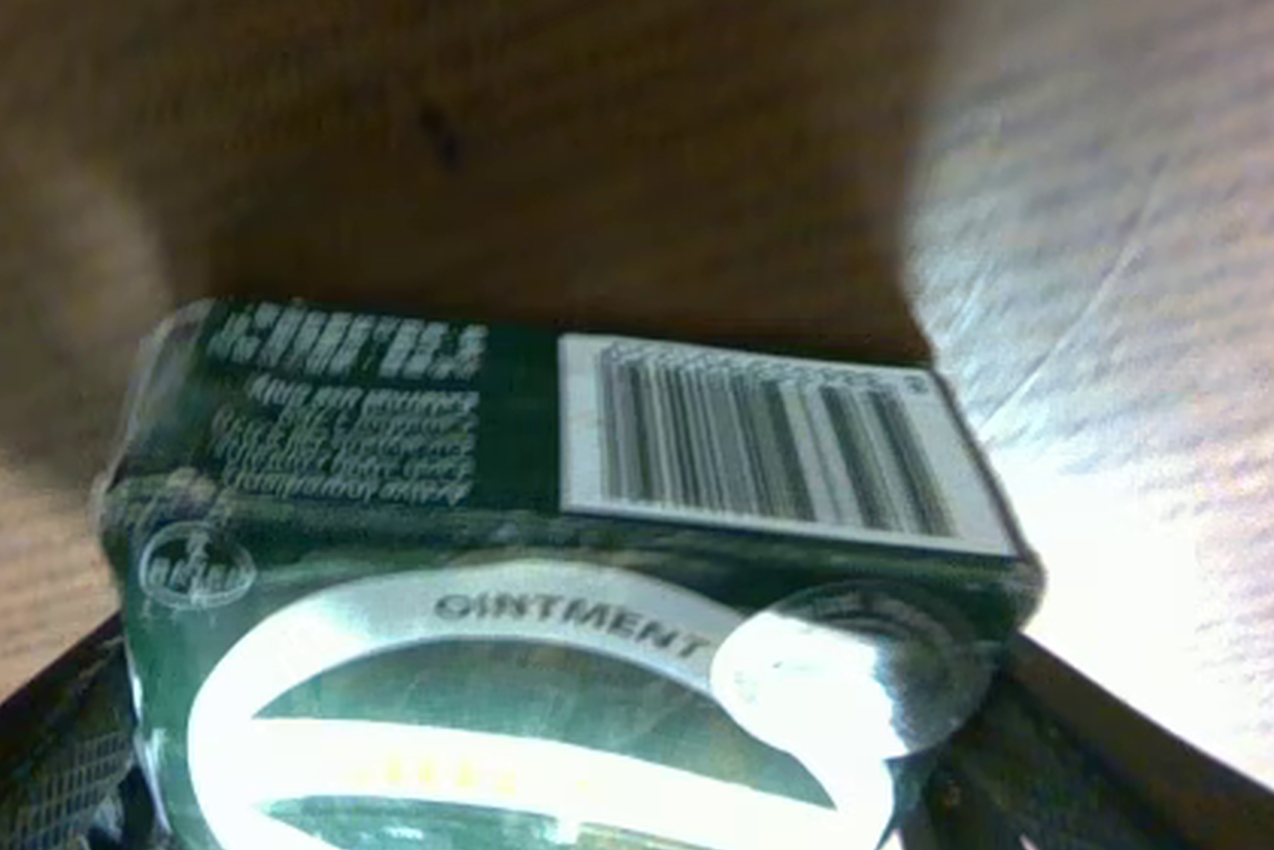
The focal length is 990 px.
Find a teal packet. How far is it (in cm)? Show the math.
Pixel: (580, 590)
Edge pixels: (116, 575), (1038, 575)
Size in pixels = 1038 - 116 = 922 px
True size ≈ 6.1 cm
Depth = focal length · true size / size in pixels = 990 · 6.1 / 922 = 6.5 cm
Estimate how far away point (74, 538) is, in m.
0.103
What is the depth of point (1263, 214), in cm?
7.5
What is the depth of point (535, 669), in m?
0.068
